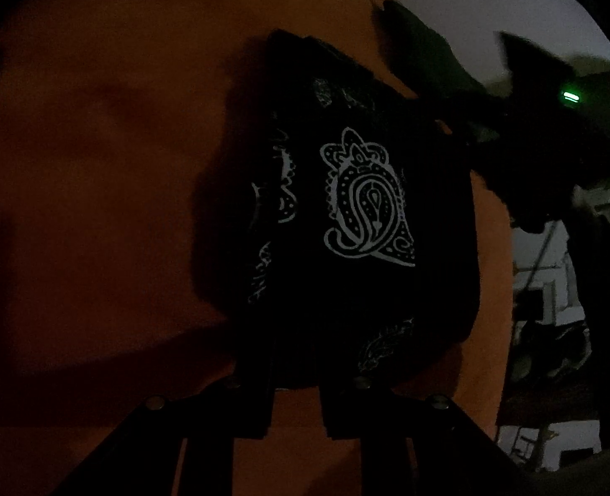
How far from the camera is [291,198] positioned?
0.117 m

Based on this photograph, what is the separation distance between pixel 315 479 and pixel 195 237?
230 millimetres

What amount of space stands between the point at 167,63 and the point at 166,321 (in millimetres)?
200

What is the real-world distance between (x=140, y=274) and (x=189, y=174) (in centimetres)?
7.2

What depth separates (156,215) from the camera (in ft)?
0.471

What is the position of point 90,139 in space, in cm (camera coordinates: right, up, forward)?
(-14.1, 7.7, 11.7)

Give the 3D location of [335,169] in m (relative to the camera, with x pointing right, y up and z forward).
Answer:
(0.016, 0.039, 0.125)

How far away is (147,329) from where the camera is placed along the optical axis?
12.9 centimetres

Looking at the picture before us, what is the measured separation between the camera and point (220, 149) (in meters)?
0.170

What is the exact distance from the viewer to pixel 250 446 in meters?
0.144

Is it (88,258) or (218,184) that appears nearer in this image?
(88,258)

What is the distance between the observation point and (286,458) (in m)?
0.156

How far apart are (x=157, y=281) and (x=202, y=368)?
0.203 ft

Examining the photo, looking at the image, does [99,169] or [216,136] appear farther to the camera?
[216,136]

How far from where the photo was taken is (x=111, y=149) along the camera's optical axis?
4.98 inches

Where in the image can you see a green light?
[571,96]

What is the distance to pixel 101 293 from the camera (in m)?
0.117
